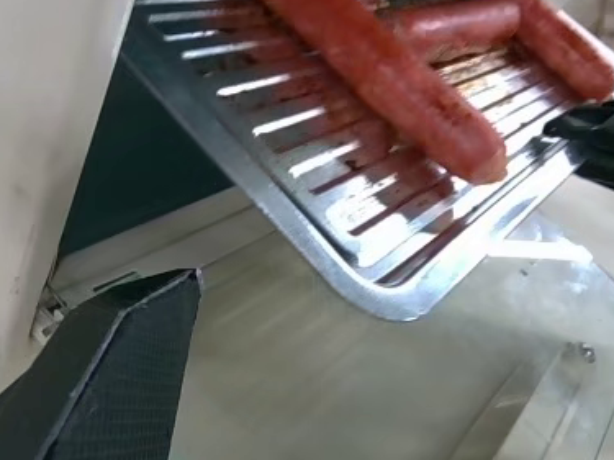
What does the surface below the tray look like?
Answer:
It is a pale, off-white surface with a slight shine in places.
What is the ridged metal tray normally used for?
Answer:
It is normally used for cooking or holding food such as meat.
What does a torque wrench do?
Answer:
It tightens a bolt or nut to a set amount of turning force.
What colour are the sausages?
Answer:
Reddish-pink
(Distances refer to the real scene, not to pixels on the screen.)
Between pixel (x=205, y=241) and pixel (x=46, y=266), how far is it? Answer in a sentence.
Answer:
The distance separating pixel (x=46, y=266) and pixel (x=205, y=241) is roughly 12.3 centimetres.
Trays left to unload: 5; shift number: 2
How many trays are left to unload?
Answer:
There are 5 trays left to unload.
